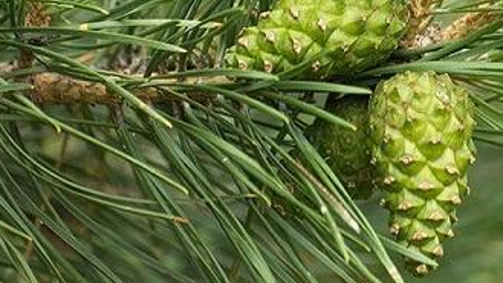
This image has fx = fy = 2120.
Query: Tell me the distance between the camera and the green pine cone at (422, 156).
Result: 495 mm or so.
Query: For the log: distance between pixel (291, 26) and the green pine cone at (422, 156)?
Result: roughly 44 mm
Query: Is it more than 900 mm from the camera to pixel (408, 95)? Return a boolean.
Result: False
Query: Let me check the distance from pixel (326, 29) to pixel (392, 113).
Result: My estimate is 25 mm.
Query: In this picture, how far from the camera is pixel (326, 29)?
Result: Close to 496 mm.
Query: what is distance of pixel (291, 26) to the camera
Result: Pixel (291, 26) sits about 499 mm away.
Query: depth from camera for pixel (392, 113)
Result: That's 493 mm.
